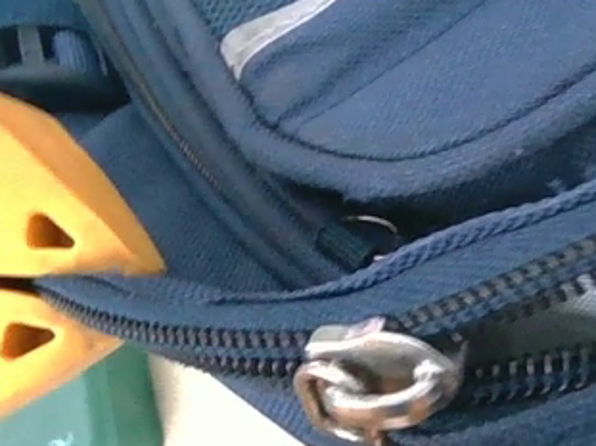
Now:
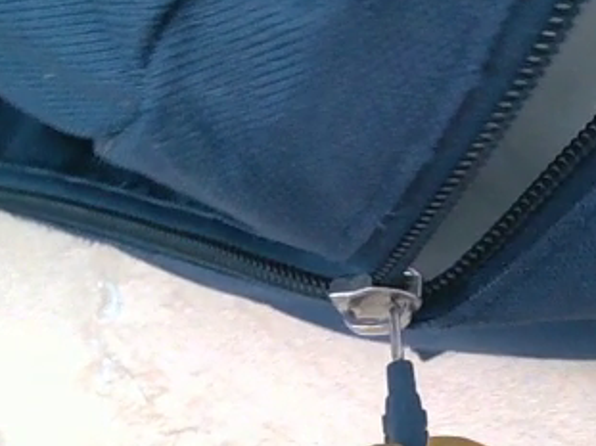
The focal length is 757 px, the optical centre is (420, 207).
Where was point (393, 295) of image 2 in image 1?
moved
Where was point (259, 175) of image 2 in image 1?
moved
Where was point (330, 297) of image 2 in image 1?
moved
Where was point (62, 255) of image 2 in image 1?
hidden
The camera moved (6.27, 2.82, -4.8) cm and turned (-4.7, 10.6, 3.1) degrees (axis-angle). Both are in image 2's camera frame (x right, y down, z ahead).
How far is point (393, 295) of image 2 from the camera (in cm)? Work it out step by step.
Match in image 1: it moved, so can't triangulate
Estimated depth ≈ 10.6 cm
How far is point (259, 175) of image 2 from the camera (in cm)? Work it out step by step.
Match in image 1: it moved, so can't triangulate
Estimated depth ≈ 8.6 cm
